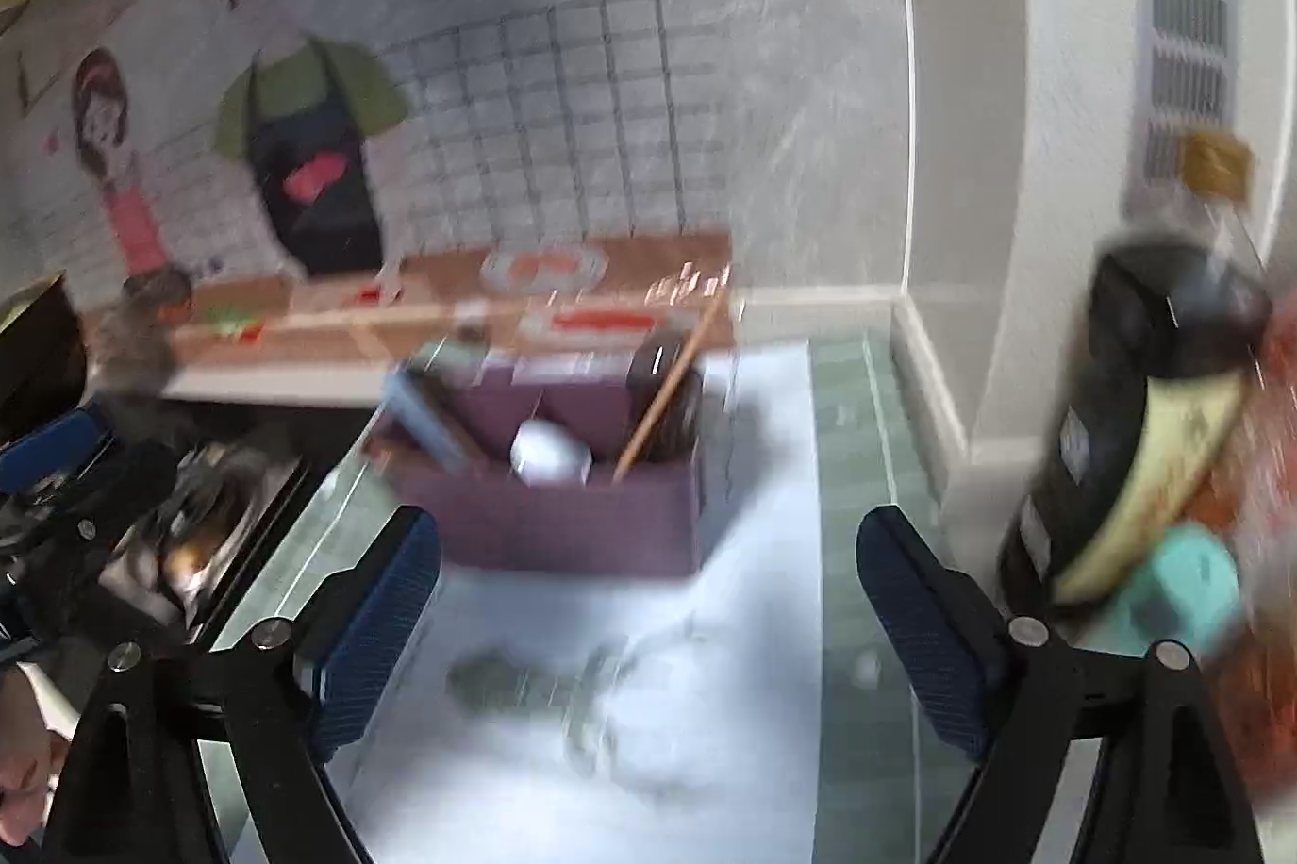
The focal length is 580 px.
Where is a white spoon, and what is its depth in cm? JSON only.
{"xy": [548, 452], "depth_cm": 30.4}
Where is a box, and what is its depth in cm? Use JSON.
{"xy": [557, 513], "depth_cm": 29.9}
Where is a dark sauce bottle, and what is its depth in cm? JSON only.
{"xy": [1123, 409], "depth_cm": 17.1}
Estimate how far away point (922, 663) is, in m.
0.077
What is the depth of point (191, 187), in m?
0.509
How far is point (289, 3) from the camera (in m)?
0.383
